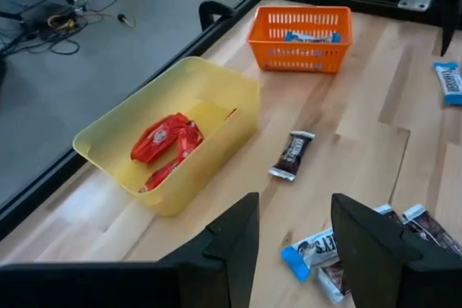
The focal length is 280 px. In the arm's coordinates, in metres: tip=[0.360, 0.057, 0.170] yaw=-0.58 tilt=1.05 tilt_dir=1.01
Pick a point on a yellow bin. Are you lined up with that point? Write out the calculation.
Yellow bin: at (198, 90)
Spot straight below the gripper: (290, 305)
Gap right in the picture ≈ -0.121 m
Gap up in the picture ≈ 0.272 m
Picture right, in the arm's axes = (cos(yaw), sin(yaw)) = (cos(-0.58), sin(-0.58)) = (0.836, -0.548)
Picture up, in the arm's axes = (-sin(yaw), cos(yaw)) = (0.548, 0.836)
Move = gap right × picture right + gap up × picture up = -0.121 × (0.836, -0.548) + 0.272 × (0.548, 0.836) = (0.048, 0.294) m
New position = tip + move = (0.360, 0.057) + (0.048, 0.294) = (0.408, 0.351) m
Distance to move = √(0.048² + 0.294²) = 0.298 m
Lined up (within 0.02 m)? 0.298 ≥ 0.02, so no
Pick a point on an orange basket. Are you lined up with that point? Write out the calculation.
Orange basket: at (316, 21)
Spot straight below the gripper: (290, 305)
Gap right in the picture ≈ 0.060 m
Gap up in the picture ≈ 0.419 m
Picture right, in the arm's axes = (cos(yaw), sin(yaw)) = (cos(-0.58), sin(-0.58)) = (0.836, -0.548)
Picture up, in the arm's axes = (-sin(yaw), cos(yaw)) = (0.548, 0.836)
Move = gap right × picture right + gap up × picture up = 0.060 × (0.836, -0.548) + 0.419 × (0.548, 0.836) = (0.280, 0.317) m
New position = tip + move = (0.360, 0.057) + (0.280, 0.317) = (0.640, 0.374) m
Distance to move = √(0.280² + 0.317²) = 0.423 m
Lined up (within 0.02 m)? 0.423 ≥ 0.02, so no
